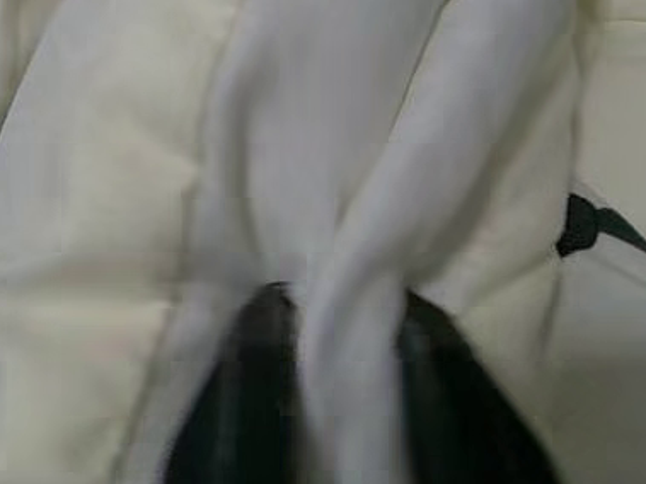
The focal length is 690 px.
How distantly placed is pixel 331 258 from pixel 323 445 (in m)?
0.026

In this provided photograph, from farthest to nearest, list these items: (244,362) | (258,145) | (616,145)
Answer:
(616,145), (258,145), (244,362)

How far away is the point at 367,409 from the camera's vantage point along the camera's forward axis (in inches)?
3.56

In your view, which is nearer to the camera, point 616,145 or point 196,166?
point 196,166

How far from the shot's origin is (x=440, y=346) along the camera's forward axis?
0.295 ft

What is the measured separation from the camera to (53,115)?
111 millimetres

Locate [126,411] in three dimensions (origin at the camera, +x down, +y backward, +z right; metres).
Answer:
(0.023, -0.094, -0.027)

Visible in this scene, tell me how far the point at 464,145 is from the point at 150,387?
2.37 inches

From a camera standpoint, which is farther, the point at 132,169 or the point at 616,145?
the point at 616,145

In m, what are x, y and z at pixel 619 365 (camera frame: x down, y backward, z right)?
(0.022, -0.130, 0.054)

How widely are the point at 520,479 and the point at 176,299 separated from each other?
0.052 metres

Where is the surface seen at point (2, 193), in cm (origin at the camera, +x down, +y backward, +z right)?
(-0.8, -11.2, -5.4)

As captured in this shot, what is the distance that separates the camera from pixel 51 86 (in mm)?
115

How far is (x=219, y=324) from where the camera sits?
3.98 inches

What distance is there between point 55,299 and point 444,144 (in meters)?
0.063

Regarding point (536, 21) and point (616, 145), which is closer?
point (536, 21)

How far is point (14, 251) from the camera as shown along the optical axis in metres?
0.104

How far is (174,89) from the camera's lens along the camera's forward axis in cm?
10.6

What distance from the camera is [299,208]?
0.105m

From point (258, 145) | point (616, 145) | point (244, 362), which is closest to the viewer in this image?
point (244, 362)

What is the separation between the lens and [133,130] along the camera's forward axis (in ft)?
0.343
